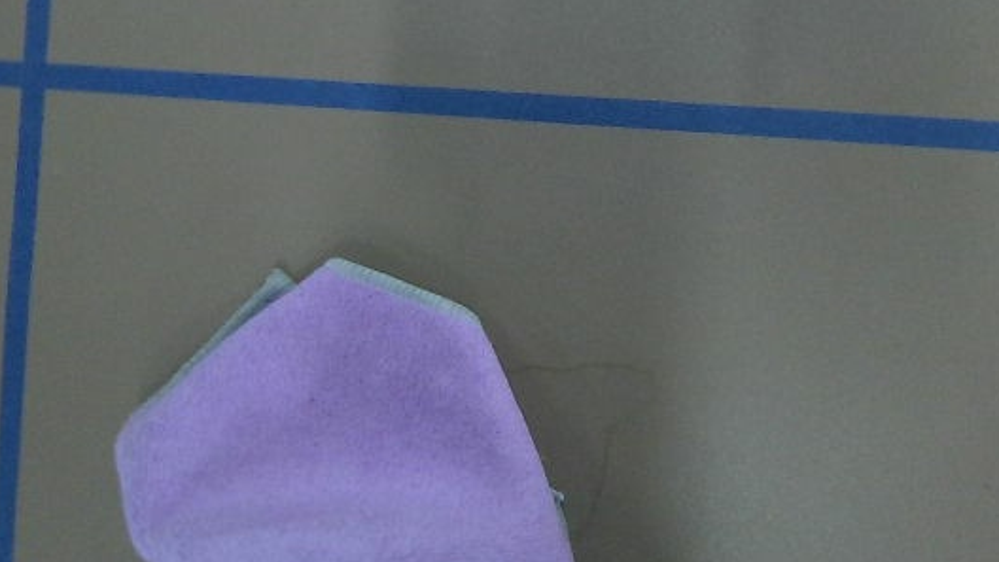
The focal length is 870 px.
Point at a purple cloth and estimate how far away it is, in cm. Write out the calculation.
Location: (333, 487)
Opposite edges: (144, 558), (529, 438)
Apparent size = sqrt((529 - 144)^2 + (558 - 438)^2) = 403 px
Real size ≈ 12.6 cm
Depth = focal length * real size / apparent size = 870 * 12.6 / 403 = 27.2 cm
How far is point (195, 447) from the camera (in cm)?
29.8
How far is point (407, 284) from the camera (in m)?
0.310
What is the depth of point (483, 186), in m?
0.320
